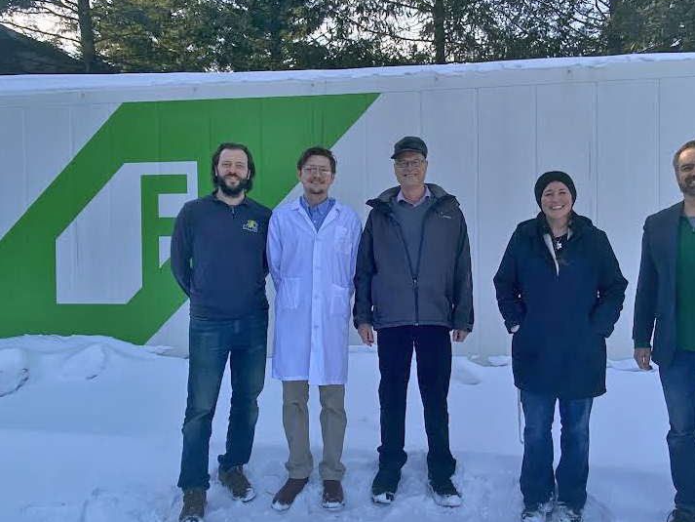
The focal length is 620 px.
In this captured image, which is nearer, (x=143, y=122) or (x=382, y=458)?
(x=382, y=458)

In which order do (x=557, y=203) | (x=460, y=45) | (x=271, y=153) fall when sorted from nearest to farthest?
(x=557, y=203) < (x=271, y=153) < (x=460, y=45)

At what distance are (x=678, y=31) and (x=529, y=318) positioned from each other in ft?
34.9

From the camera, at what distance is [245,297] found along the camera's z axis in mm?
2876

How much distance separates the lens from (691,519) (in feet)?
7.85

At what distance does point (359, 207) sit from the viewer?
14.7 feet

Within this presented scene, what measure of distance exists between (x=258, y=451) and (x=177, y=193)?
2.23 meters

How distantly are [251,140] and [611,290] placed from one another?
3.01 metres

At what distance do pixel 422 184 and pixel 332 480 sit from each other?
4.73 ft

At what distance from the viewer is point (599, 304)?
2.53 metres

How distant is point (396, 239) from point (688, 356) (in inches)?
52.1

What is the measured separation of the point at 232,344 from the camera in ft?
9.50

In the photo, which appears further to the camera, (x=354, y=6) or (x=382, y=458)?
(x=354, y=6)

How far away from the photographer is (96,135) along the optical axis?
5000 millimetres

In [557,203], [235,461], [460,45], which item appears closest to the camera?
[557,203]

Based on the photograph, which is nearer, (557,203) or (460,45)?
(557,203)

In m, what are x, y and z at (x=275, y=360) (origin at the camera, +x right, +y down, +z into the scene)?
(-0.33, 0.46, 2.88)

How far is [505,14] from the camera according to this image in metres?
12.2

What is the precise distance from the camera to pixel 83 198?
16.5 ft

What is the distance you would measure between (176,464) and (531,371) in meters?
1.94

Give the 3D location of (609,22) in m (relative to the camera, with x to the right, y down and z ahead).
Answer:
(5.02, -4.54, 11.75)

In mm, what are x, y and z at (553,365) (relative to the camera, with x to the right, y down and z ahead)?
(859, 436, 2520)

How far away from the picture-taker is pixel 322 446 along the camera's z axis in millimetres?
3391
